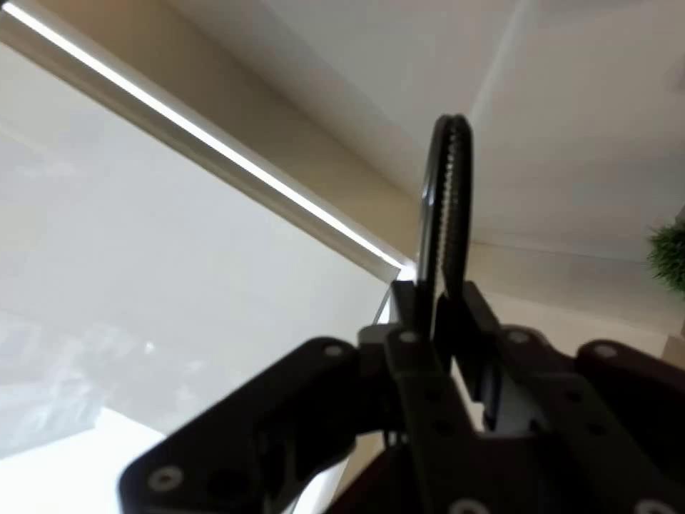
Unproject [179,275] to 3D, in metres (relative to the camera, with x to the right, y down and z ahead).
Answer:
(-0.276, 0.031, 0.881)

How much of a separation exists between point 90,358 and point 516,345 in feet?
2.777

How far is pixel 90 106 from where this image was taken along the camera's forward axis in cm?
75.3

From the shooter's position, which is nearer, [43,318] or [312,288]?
[43,318]

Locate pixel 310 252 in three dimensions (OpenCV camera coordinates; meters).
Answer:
(-0.062, -0.009, 1.015)

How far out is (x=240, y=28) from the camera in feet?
2.258

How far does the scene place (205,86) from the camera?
753 mm

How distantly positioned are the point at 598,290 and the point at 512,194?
0.194 metres

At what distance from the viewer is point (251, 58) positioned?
75.3cm

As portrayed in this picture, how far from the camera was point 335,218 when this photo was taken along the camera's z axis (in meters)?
0.978

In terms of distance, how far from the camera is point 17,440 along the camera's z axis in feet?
2.617

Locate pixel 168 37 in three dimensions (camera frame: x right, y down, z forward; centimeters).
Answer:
(-23.7, -30.0, 71.3)

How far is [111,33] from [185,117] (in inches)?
5.91

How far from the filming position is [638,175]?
0.611 meters

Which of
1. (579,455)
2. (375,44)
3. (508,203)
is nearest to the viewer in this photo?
(579,455)

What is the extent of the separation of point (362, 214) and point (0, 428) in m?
0.667

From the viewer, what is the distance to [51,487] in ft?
2.764

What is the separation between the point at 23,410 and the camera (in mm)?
793

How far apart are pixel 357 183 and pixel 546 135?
1.263ft

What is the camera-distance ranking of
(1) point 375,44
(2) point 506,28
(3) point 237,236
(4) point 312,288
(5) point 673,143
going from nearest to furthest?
(2) point 506,28 → (5) point 673,143 → (1) point 375,44 → (3) point 237,236 → (4) point 312,288

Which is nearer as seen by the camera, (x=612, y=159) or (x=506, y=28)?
(x=506, y=28)

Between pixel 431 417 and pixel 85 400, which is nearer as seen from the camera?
pixel 431 417

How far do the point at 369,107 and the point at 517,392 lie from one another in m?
0.677
